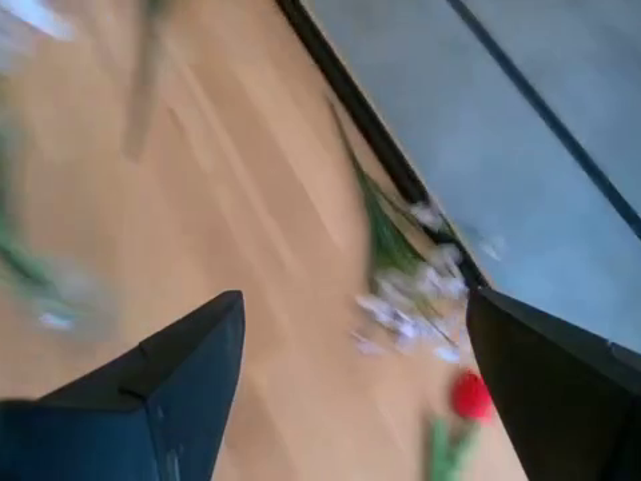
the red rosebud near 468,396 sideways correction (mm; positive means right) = +148
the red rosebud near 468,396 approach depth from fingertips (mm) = 252
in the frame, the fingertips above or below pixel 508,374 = above
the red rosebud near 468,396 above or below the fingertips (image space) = below
